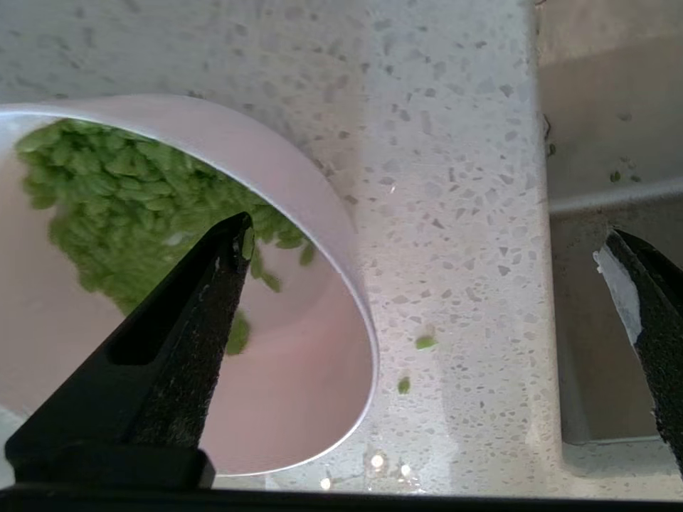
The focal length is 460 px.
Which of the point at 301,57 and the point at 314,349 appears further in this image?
the point at 314,349

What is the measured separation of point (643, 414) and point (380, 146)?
0.202m

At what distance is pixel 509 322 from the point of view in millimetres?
163

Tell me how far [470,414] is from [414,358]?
1.62 inches

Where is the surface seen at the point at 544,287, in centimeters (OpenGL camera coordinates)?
(7.2, -1.1, -15.6)

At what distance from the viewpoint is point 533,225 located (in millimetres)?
143

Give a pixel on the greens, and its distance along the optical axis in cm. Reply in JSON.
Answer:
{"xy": [124, 185], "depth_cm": 14.8}

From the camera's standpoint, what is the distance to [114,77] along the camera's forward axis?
0.132 m

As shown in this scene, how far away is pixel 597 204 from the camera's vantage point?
12.88 inches

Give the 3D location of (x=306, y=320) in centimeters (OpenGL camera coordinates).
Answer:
(-1.3, -2.5, -18.1)

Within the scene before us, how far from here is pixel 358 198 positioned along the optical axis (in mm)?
145

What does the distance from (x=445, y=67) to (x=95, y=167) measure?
107 mm

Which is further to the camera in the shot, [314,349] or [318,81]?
[314,349]

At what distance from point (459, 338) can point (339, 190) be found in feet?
0.239

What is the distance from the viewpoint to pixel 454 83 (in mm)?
122

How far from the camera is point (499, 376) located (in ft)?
0.584

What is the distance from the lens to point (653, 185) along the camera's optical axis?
31.9cm
